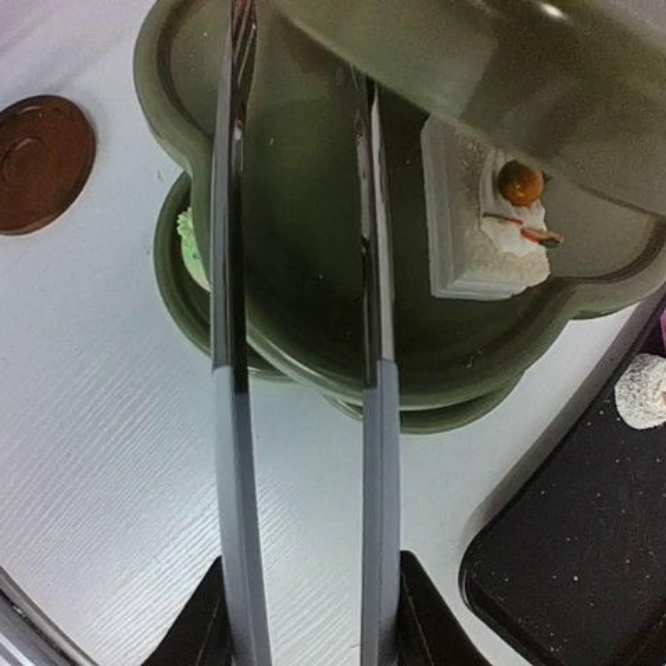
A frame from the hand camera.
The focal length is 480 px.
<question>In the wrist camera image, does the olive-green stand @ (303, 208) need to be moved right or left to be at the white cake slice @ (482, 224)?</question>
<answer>Right</answer>
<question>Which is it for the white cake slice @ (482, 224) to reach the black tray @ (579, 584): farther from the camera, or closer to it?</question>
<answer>Farther</answer>
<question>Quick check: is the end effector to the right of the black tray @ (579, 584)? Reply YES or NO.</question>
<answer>NO</answer>
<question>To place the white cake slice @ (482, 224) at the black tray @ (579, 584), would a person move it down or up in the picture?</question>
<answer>Down</answer>
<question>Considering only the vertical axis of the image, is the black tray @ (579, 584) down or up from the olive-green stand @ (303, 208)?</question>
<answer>Down</answer>
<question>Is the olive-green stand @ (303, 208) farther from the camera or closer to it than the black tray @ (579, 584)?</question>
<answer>Closer</answer>
